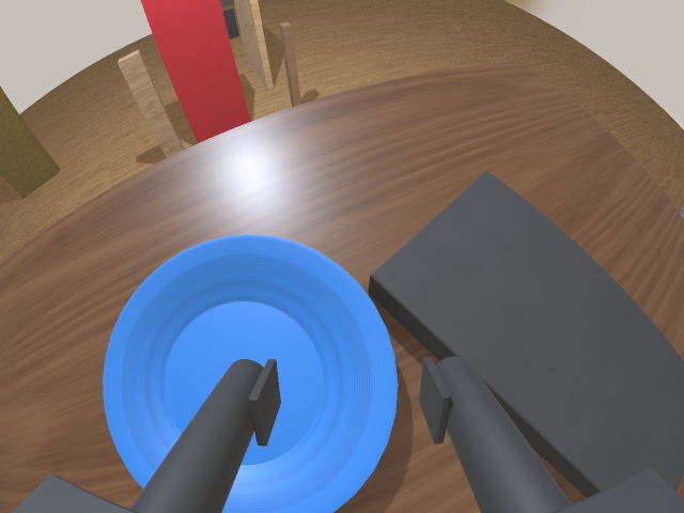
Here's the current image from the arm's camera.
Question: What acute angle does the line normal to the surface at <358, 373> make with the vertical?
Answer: 24 degrees

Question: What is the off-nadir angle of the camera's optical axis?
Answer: 29 degrees

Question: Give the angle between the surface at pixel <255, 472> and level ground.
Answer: 27 degrees

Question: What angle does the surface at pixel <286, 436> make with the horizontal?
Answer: 0 degrees

